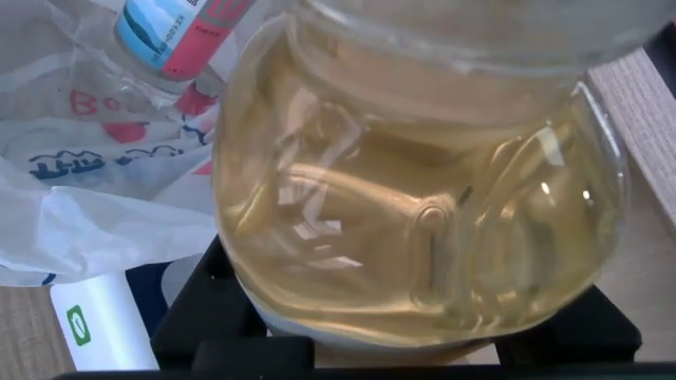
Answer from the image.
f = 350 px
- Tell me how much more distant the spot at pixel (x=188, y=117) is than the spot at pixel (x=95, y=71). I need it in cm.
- roughly 3.8cm
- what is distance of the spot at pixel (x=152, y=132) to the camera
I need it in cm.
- roughly 23.8cm
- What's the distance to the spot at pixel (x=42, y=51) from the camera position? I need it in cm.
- roughly 20.6cm
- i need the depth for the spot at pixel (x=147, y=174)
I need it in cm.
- roughly 19.9cm
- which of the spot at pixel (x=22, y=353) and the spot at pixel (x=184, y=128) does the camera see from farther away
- the spot at pixel (x=184, y=128)
